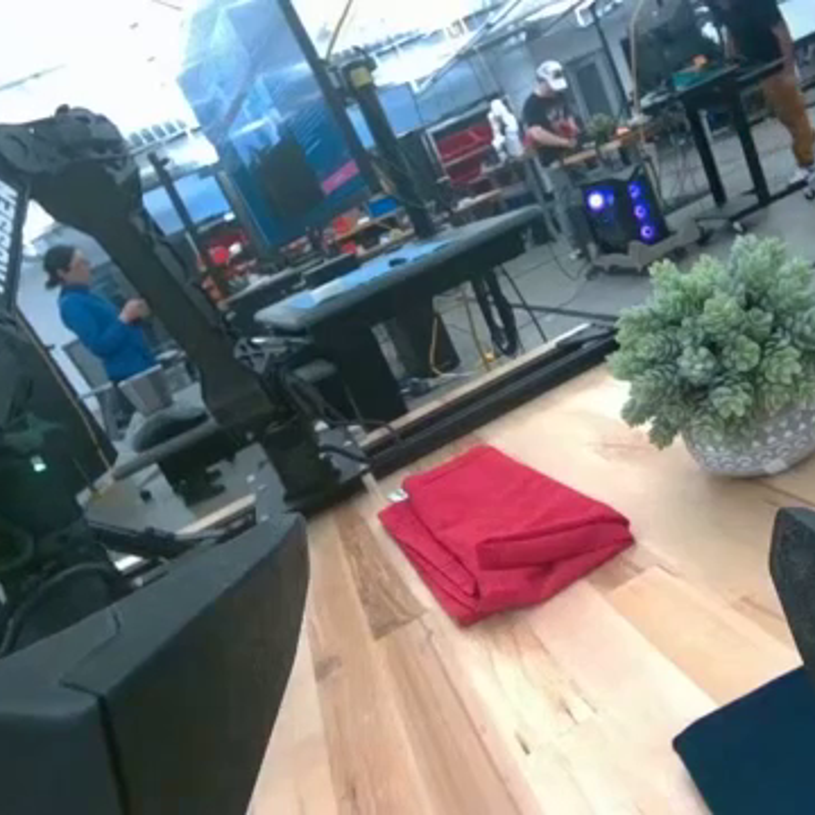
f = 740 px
Operator: How far away from the viewer does the red cloth at (492,551) sit? Use a full sentence.
Robot: From where the picture was taken, the red cloth at (492,551) is about 46.6 centimeters away.
Operator: Up or down in my own frame, to aim at the red cloth at (492,551)? Use a full sentence.
Robot: In the wrist camera image, pointing straight at the red cloth at (492,551) requires the gripper to move down.
